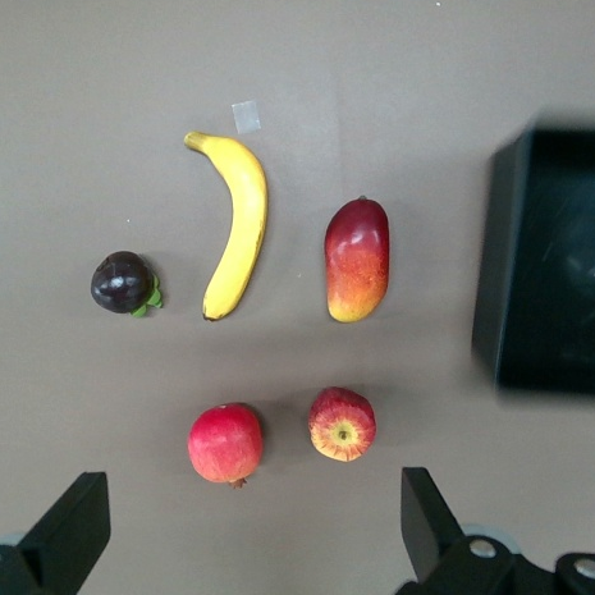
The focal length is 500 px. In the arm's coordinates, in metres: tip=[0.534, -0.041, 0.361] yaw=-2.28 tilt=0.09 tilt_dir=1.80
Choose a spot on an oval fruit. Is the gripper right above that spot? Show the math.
Oval fruit: pixel (357, 236)
Going straight down, the gripper lands at: (298, 295)
Error right in the image ≈ 0.057 m
Error up in the image ≈ 0.064 m
Image right, in the arm's axes = (cos(yaw), sin(yaw)) = (cos(-2.28), sin(-2.28)) = (-0.651, -0.759)
Image up, in the arm's axes = (-sin(yaw), cos(yaw)) = (0.759, -0.651)
Move = error right × image right + error up × image up = 0.057 × (-0.651, -0.759) + 0.064 × (0.759, -0.651) = (0.011, -0.085) m
Goal = tip + move = (0.534, -0.041) + (0.011, -0.085) = (0.545, -0.126) m
Distance to move = √(0.011² + (-0.085)²) = 0.086 m
Lined up (within 0.02 m)? 0.086 ≥ 0.02, so no
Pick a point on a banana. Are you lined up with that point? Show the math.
Banana: pixel (236, 163)
Going straight down, the gripper lands at: (298, 295)
Error right in the image ≈ -0.057 m
Error up in the image ≈ 0.136 m
Image right, in the arm's axes = (cos(yaw), sin(yaw)) = (cos(-2.28), sin(-2.28)) = (-0.651, -0.759)
Image up, in the arm's axes = (-sin(yaw), cos(yaw)) = (0.759, -0.651)
Move = error right × image right + error up × image up = -0.057 × (-0.651, -0.759) + 0.136 × (0.759, -0.651) = (0.140, -0.045) m
Goal = tip + move = (0.534, -0.041) + (0.140, -0.045) = (0.674, -0.086) m
Distance to move = √(0.140² + (-0.045)²) = 0.147 m
Lined up (within 0.02 m)? 0.147 ≥ 0.02, so no
